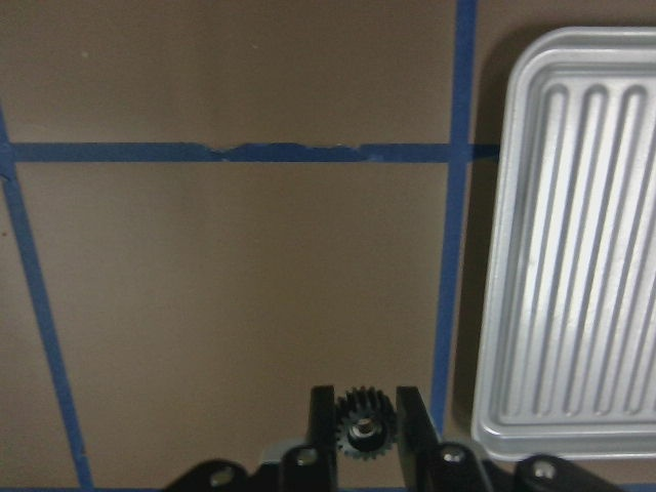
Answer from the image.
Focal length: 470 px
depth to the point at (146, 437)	12.4 inches
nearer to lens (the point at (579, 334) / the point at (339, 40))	the point at (339, 40)
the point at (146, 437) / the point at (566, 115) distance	12.6 inches
